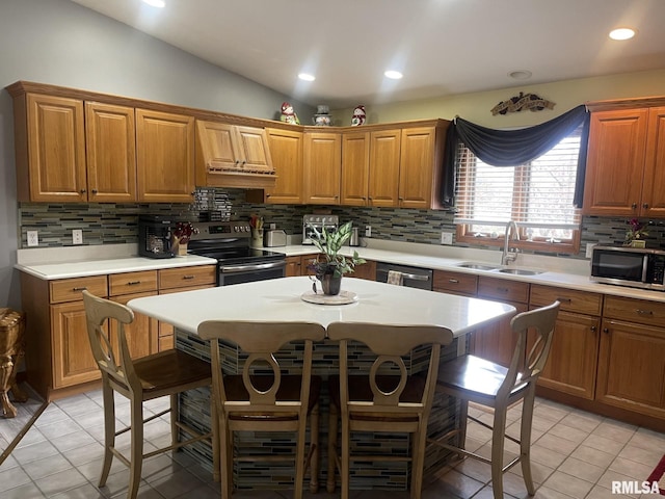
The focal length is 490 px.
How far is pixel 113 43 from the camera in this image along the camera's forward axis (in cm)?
390

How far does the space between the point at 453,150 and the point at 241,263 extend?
2.18m

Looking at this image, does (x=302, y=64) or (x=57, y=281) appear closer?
(x=57, y=281)

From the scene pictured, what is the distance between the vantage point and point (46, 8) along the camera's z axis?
3.55m

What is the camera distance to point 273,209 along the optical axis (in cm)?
527

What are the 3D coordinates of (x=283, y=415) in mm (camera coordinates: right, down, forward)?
(-196, 659, 1950)

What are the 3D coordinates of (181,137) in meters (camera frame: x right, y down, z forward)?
(-1.25, -0.93, 4.07)

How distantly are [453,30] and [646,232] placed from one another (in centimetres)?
196

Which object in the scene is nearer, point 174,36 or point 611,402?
point 611,402

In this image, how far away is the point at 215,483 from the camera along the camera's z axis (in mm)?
2375

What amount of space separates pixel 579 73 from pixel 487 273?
1658 millimetres

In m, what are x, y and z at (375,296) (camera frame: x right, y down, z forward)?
(0.24, 0.27, 2.75)

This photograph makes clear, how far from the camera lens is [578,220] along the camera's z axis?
388 cm

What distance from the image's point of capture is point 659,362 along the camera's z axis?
300 cm

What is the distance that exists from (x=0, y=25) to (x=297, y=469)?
11.5 feet

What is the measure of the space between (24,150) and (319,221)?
110 inches

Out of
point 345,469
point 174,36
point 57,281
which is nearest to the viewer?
point 345,469

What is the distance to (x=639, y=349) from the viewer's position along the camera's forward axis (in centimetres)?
306

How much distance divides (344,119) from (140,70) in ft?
7.28

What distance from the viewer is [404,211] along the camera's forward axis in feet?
16.5

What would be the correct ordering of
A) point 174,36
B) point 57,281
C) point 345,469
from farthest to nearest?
point 174,36 > point 57,281 > point 345,469

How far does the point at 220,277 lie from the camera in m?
4.04

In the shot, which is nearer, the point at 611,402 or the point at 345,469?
the point at 345,469
